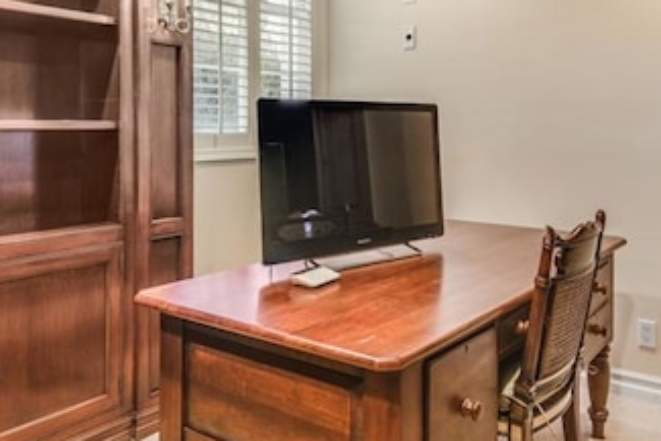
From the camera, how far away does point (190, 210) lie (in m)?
2.94

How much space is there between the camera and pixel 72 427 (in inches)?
105

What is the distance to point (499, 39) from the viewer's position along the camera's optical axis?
3345mm

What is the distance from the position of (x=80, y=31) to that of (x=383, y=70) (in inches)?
69.1

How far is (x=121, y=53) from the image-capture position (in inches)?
103

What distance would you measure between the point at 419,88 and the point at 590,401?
6.22ft

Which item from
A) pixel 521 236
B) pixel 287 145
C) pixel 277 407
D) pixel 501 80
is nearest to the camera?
pixel 277 407

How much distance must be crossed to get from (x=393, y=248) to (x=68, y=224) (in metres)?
1.36

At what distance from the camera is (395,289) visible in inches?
72.9

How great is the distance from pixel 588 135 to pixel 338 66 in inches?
65.4

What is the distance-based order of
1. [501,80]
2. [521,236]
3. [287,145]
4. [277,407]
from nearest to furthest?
[277,407] < [287,145] < [521,236] < [501,80]

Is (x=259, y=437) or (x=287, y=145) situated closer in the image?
(x=259, y=437)

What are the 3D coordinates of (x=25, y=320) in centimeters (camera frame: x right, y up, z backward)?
(-107, -34, -250)

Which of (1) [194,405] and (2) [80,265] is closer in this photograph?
(1) [194,405]

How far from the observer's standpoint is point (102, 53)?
107 inches

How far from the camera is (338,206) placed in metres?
2.10

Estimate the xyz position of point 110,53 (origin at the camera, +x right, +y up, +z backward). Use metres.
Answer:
(-0.87, 0.68, -2.68)

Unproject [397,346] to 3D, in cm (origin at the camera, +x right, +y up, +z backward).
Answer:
(14, -26, -138)

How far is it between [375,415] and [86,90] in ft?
6.53

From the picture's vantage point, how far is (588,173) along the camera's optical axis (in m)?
3.11

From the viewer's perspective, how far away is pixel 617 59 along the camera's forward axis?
9.68 ft

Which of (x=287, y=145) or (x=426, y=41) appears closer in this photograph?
(x=287, y=145)

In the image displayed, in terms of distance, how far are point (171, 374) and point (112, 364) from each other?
42.1 inches
